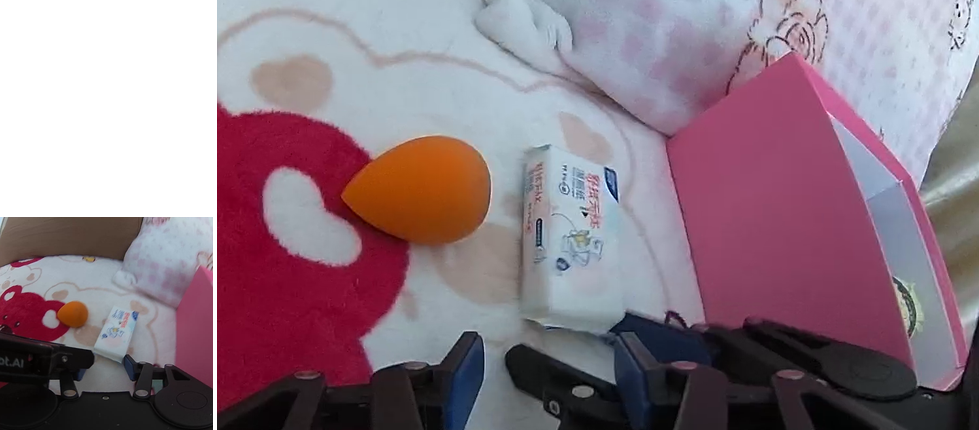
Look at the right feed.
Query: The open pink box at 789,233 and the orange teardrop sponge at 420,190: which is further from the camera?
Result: open pink box
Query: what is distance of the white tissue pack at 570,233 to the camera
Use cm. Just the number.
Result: 20.9
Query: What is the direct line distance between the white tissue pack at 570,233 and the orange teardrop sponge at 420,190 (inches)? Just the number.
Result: 2.8
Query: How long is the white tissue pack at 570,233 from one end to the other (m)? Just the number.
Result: 0.081
